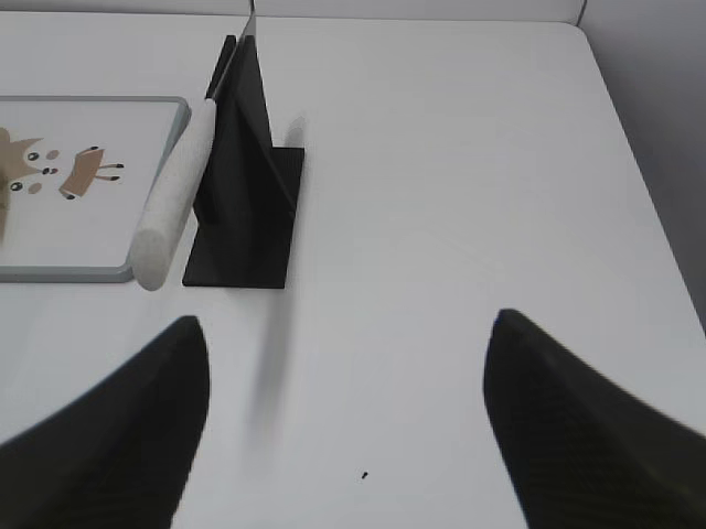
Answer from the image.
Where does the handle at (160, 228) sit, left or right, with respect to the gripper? left
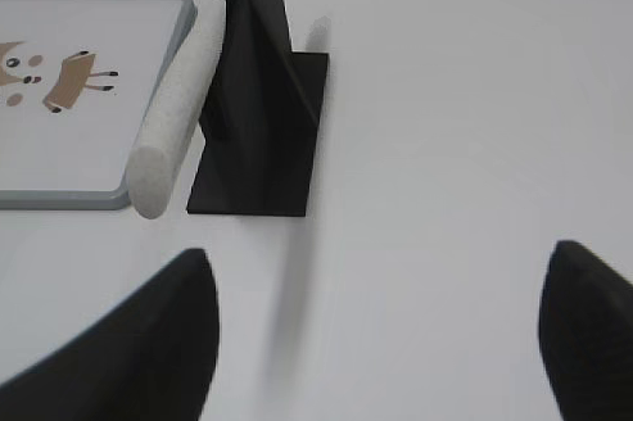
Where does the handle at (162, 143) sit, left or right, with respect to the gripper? left
